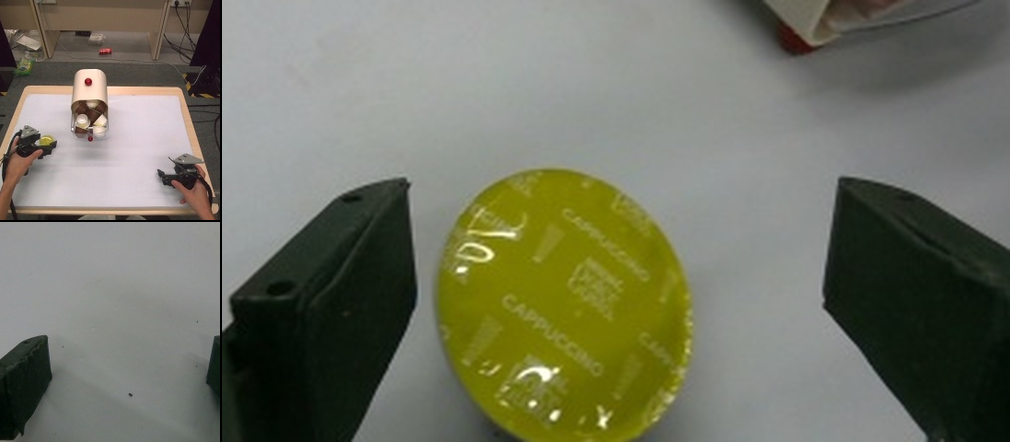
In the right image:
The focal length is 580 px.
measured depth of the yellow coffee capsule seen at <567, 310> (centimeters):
11.2
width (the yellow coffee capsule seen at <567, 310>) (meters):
0.050
